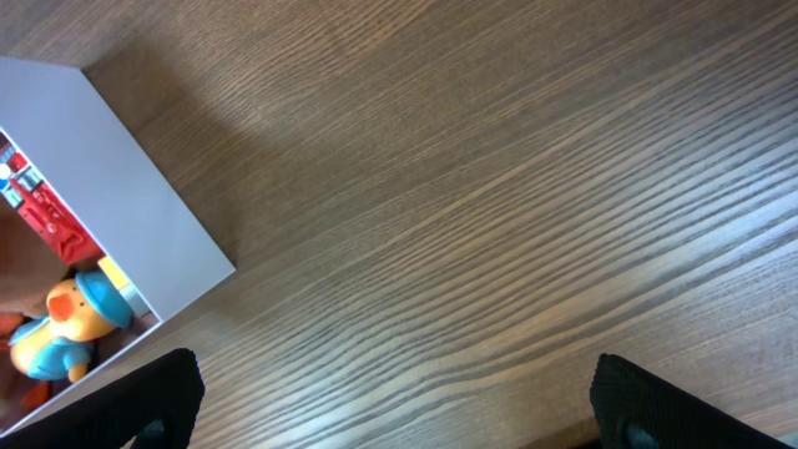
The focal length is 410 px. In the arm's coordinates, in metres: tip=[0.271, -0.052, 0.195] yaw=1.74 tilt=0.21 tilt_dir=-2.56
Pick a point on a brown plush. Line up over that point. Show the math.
Brown plush: at (31, 266)
Going straight down, the gripper lands at: (421, 205)
Error right in the image ≈ -0.282 m
Error up in the image ≈ -0.044 m
Image right, in the arm's axes = (cos(yaw), sin(yaw)) = (cos(1.74), sin(1.74)) = (-0.168, 0.986)
Image up, in the arm's axes = (-sin(yaw), cos(yaw)) = (-0.986, -0.168)
Move = error right × image right + error up × image up = -0.282 × (-0.168, 0.986) + (-0.044) × (-0.986, -0.168) = (0.091, -0.271) m
Target = tip + move = (0.271, -0.052) + (0.091, -0.271) = (0.362, -0.323) m
Length of the move = √(0.091² + (-0.271)²) = 0.286 m
Lined up before moving (within 0.02 m)? 0.286 ≥ 0.02, so no
